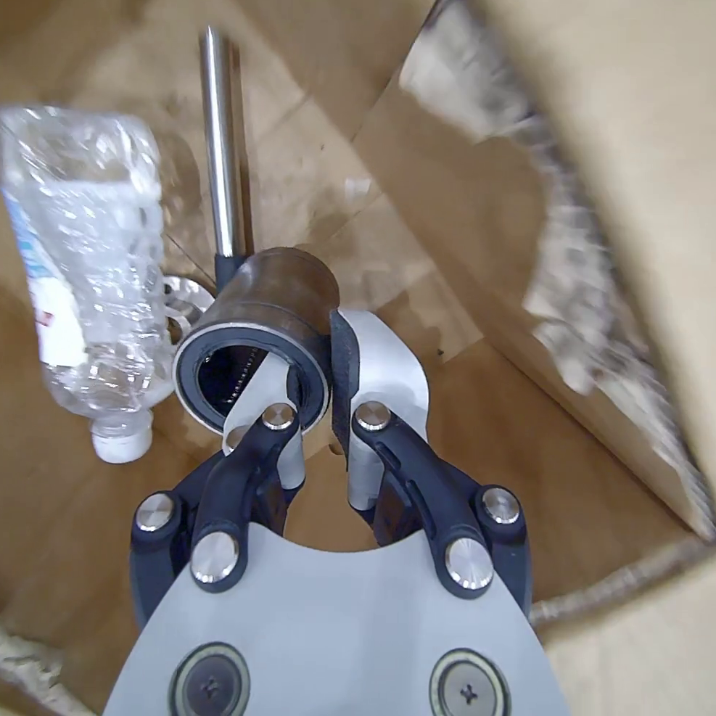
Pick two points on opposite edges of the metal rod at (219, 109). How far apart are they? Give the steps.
Real size ≈ 10.2 cm
Edge pixels: (215, 29), (229, 257)
Size in pixels = √((229 − 215)² + (257 − 29)²) = 228 px
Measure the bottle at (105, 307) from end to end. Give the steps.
Real size ≈ 17.4 cm
Edge pixels: (67, 109), (135, 458)
Size in pixels = √((135 − 67)² + (458 − 109)²) = 356 px
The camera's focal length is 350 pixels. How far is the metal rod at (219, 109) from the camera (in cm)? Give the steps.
Distance = focal length × real size ÷ size in pixels = 350 × 10.2 ÷ 228 = 15.7 cm
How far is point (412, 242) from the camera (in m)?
0.203
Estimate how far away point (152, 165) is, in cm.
14.9
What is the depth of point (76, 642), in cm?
13.9
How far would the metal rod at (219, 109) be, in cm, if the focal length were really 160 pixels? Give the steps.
Distance = focal length × real size ÷ size in pixels = 160 × 10.2 ÷ 228 = 7.2 cm
